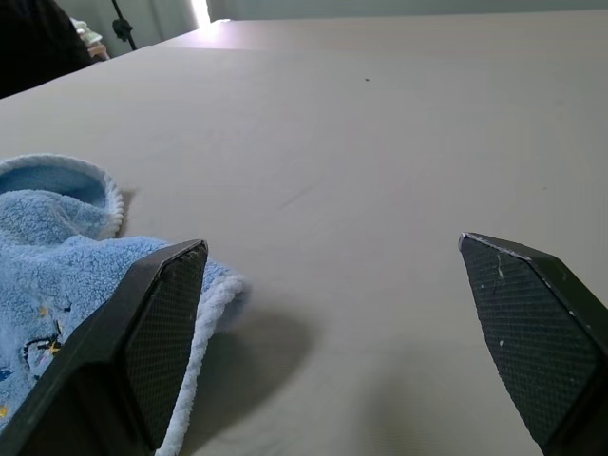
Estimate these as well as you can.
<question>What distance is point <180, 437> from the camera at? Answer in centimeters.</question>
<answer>About 12 centimeters.</answer>
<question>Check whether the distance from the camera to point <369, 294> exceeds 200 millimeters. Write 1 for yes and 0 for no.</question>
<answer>0</answer>
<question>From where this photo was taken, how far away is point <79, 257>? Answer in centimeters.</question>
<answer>About 16 centimeters.</answer>
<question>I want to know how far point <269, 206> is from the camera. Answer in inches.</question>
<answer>About 9 inches.</answer>
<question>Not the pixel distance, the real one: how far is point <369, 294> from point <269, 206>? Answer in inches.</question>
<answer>About 4 inches.</answer>
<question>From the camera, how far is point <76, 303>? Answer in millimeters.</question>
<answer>About 151 millimeters.</answer>
